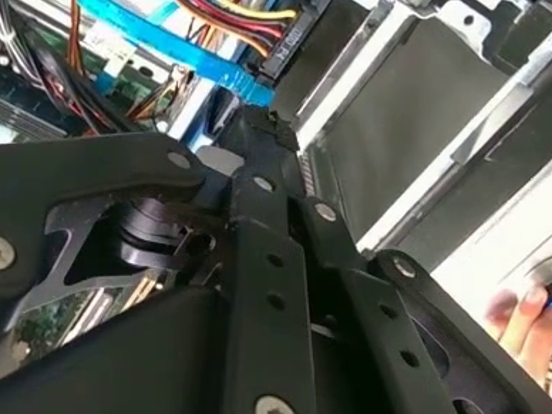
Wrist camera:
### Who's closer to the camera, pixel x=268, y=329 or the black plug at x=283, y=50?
pixel x=268, y=329

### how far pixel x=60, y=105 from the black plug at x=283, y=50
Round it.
16 cm

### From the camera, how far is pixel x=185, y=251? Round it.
11 cm

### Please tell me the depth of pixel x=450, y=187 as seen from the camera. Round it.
19 cm

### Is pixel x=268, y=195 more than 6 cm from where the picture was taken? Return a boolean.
true

